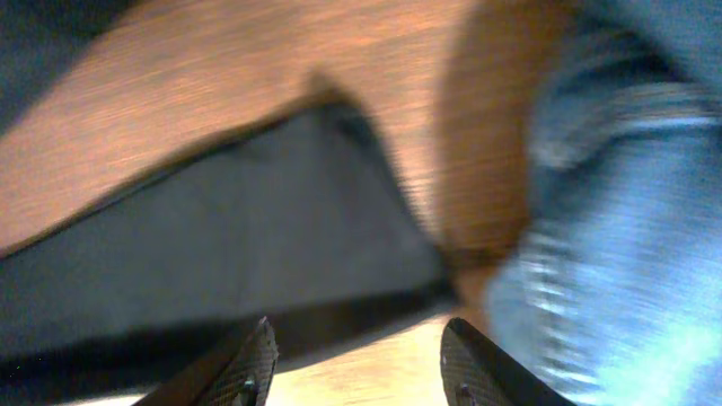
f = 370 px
Q1. Is the pointing axis of your fingers within 5 centimetres of the denim near <602, 297>? Return a boolean.
A1. False

